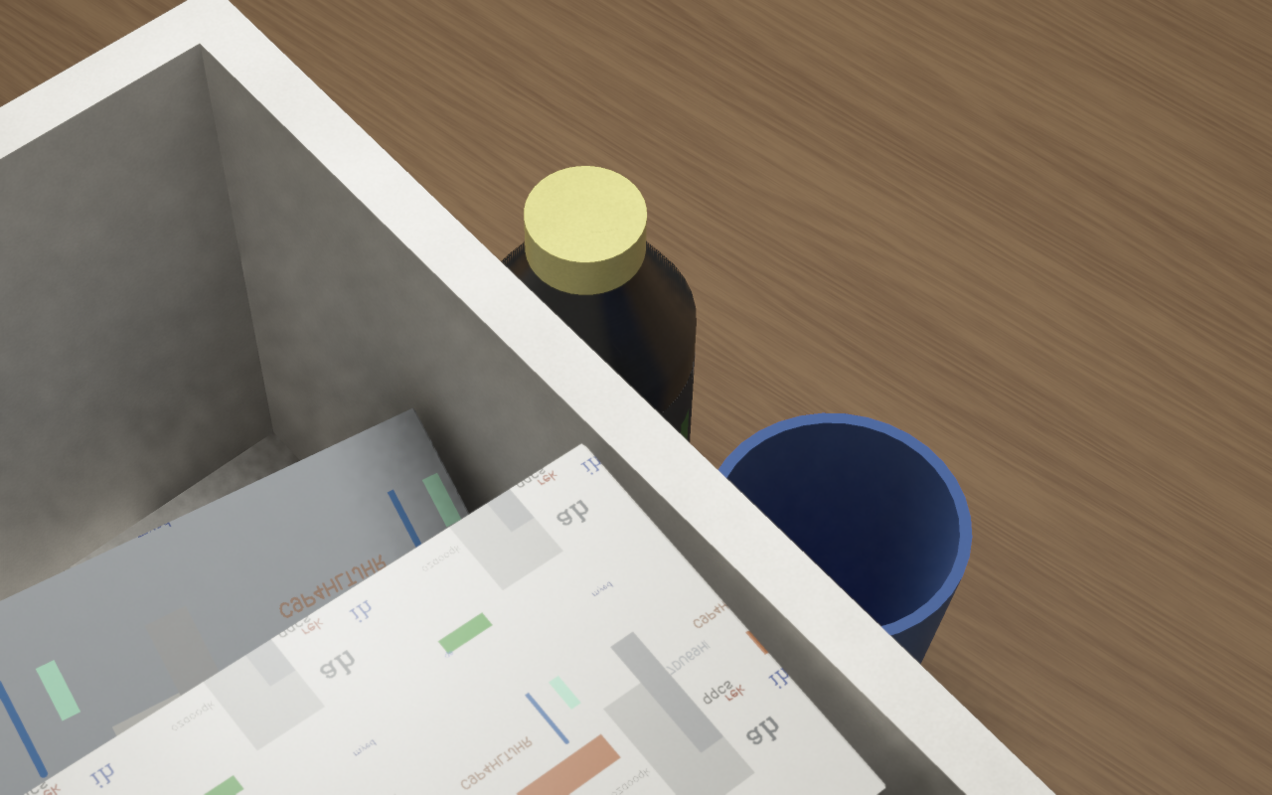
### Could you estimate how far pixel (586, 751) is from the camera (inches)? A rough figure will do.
19 inches

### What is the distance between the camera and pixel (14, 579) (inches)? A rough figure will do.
27 inches

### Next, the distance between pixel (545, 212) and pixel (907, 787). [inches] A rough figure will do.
7 inches

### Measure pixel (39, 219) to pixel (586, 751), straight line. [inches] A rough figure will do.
8 inches

